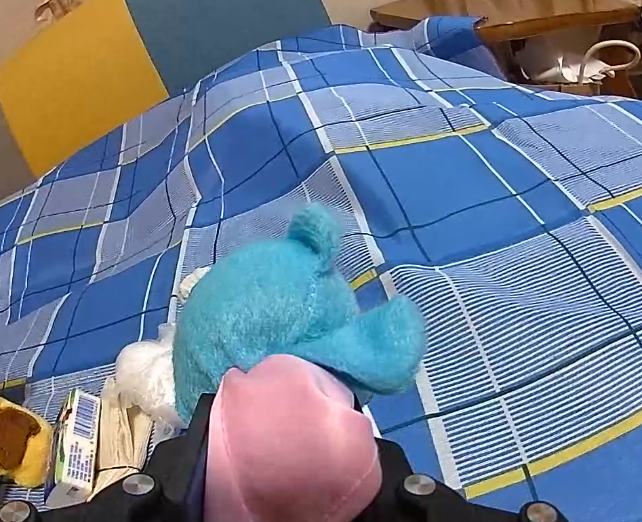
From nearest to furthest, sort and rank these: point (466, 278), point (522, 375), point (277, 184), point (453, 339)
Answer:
point (522, 375)
point (453, 339)
point (466, 278)
point (277, 184)

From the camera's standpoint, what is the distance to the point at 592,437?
16.5 centimetres

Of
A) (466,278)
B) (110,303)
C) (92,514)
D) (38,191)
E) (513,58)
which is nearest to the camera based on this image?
(92,514)

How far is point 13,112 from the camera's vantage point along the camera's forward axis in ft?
2.386

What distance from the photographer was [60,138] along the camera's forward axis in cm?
77.0

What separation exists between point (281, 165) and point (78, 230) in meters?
0.347

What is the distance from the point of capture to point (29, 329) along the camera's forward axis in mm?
382

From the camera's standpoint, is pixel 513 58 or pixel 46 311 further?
pixel 513 58

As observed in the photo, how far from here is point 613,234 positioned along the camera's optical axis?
0.826 ft

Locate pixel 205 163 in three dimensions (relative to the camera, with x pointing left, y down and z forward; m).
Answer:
(0.141, -0.123, 0.493)

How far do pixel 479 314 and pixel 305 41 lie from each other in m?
0.693

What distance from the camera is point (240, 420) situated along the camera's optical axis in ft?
0.271

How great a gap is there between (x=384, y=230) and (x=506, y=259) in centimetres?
10.1

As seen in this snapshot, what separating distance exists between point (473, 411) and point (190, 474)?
172 millimetres

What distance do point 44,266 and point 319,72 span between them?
18.91 inches

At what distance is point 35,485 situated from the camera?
219mm

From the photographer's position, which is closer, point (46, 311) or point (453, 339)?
point (453, 339)

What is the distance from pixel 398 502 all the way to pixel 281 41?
82.8 centimetres

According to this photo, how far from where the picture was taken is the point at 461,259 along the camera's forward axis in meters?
0.280

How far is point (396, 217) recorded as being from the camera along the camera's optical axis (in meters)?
0.330

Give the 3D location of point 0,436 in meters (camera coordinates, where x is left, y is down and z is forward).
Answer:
(0.216, 0.117, 0.202)

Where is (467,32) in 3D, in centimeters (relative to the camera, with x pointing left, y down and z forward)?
(-26.9, -40.8, 63.3)
